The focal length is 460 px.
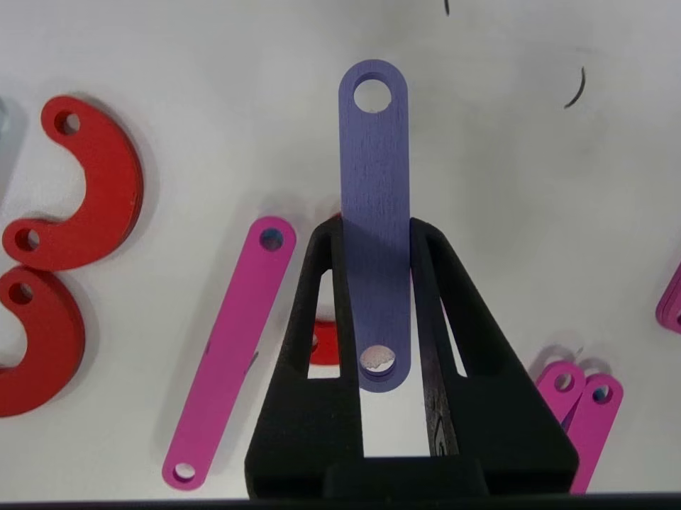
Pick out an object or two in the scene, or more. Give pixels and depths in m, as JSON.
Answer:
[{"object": "purple strip", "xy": [374, 185], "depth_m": 0.129}]

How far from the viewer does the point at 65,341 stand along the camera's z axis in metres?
0.193

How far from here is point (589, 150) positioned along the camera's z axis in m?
0.198

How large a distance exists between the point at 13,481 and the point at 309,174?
7.74 inches

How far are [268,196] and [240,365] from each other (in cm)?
7.3

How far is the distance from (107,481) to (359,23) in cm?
23.3

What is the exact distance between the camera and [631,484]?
0.228 m

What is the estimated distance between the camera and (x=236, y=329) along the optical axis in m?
0.194

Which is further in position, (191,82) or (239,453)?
(239,453)

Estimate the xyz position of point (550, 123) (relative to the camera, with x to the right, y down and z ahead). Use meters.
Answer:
(0.090, -0.057, 0.195)

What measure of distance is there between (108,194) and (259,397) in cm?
10.9

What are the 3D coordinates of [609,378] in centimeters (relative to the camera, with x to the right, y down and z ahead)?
(12.2, 5.6, 20.5)

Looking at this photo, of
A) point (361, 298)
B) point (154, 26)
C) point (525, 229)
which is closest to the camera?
point (361, 298)

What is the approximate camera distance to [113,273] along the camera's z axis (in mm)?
197

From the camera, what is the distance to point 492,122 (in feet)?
0.636

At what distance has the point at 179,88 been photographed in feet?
0.608

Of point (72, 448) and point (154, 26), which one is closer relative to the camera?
point (154, 26)

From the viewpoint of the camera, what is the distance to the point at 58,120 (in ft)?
0.585
